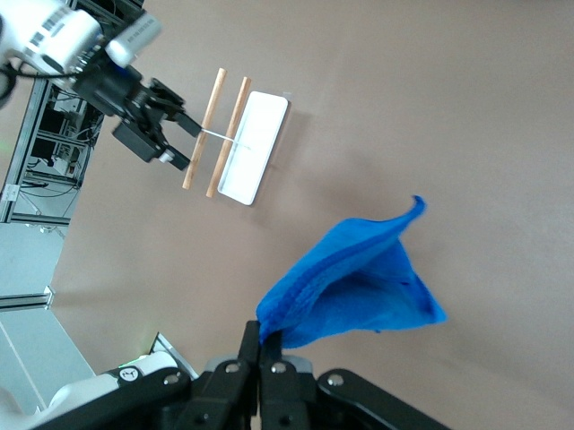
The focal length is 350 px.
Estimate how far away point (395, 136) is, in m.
0.60
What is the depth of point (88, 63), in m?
0.42
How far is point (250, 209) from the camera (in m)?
0.76
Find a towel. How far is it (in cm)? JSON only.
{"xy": [359, 287], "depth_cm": 19.2}
